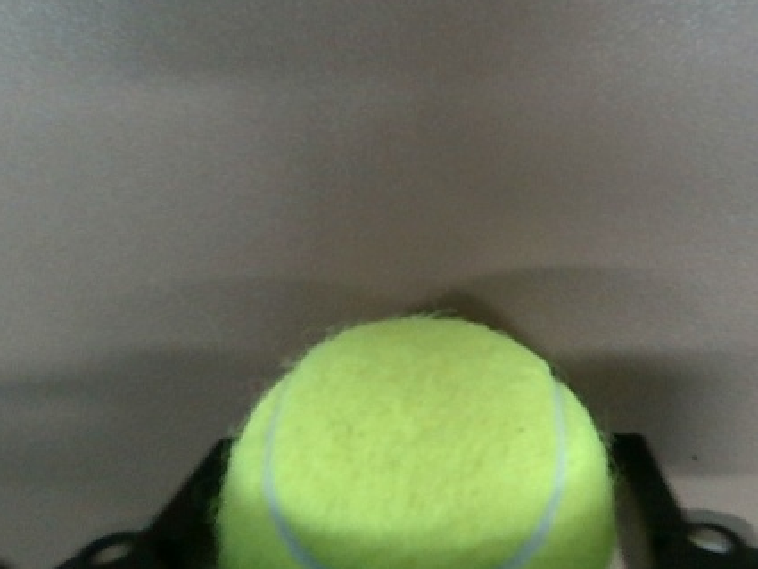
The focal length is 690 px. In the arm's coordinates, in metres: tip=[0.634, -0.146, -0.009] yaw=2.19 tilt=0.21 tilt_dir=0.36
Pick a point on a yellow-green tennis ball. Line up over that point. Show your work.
Yellow-green tennis ball: at (416, 487)
Where the gripper would land: (433, 457)
Offset right in the picture ≈ 0.004 m
Offset up in the picture ≈ 0.033 m (as if seen from straight overhead; perspective puts the point's pixel below the landing spot)
Picture right, in the arm's axes = (cos(yaw), sin(yaw)) = (cos(2.19), sin(2.19)) = (-0.580, 0.814)
Picture up, in the arm's axes = (-sin(yaw), cos(yaw)) = (-0.814, -0.580)
Move = offset right × picture right + offset up × picture up = 0.004 × (-0.580, 0.814) + 0.033 × (-0.814, -0.580) = (-0.029, -0.016) m
Goal = tip + move = (0.634, -0.146) + (-0.029, -0.016) = (0.605, -0.162) m
Distance to move = √((-0.029)² + (-0.016)²) = 0.033 m
Already lined up (within 0.02 m)? 0.033 ≥ 0.02, so no
